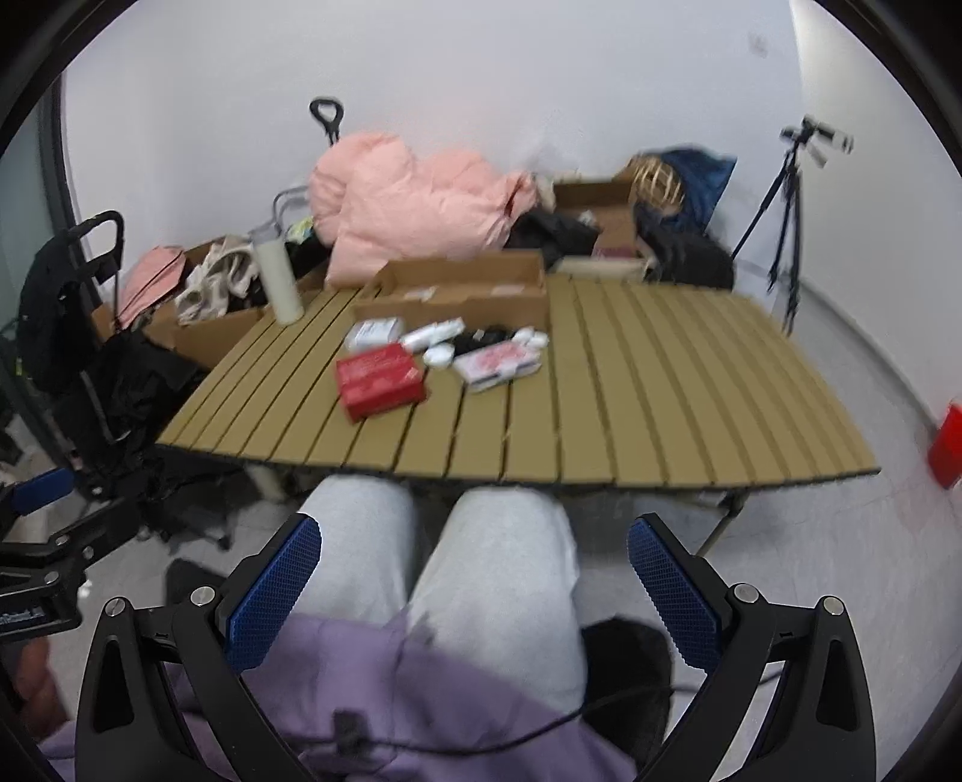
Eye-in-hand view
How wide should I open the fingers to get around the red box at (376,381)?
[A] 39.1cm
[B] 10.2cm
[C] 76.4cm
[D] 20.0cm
B
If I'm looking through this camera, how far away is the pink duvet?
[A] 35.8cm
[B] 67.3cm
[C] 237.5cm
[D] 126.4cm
B
